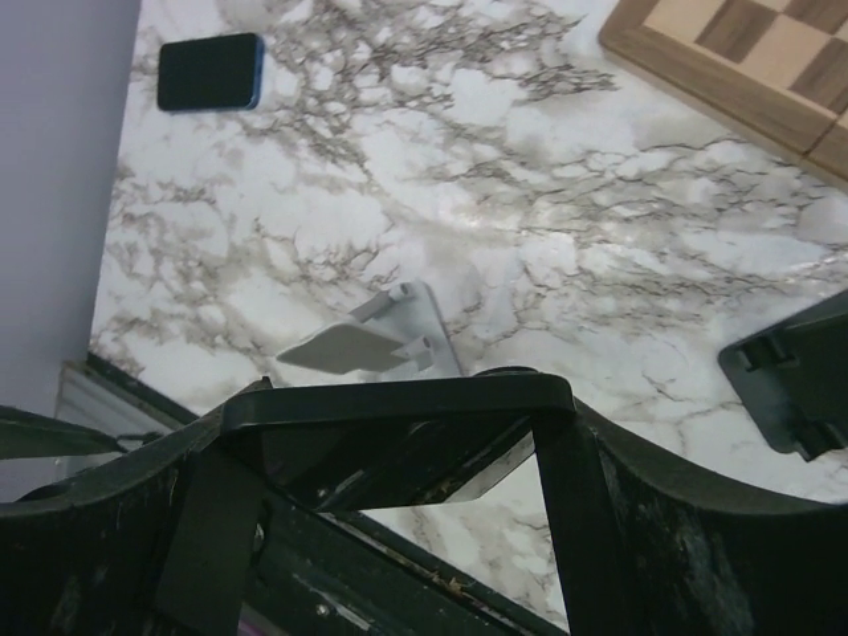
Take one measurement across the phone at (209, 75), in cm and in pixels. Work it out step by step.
Real span ≈ 7.0 cm
Opposite edges: (208, 39), (211, 109)
Apparent span = √((211 − 208)² + (109 − 39)²) = 70 px
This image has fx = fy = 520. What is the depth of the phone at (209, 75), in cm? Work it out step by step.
Depth = focal length × real span / apparent span = 520 × 7.0 / 70 = 52.0 cm
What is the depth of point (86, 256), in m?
0.66
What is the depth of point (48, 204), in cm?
60.2
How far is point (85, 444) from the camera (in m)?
0.20
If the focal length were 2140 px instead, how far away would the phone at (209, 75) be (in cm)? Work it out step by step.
Depth = focal length × real span / apparent span = 2140 × 7.0 / 70 = 214.0 cm
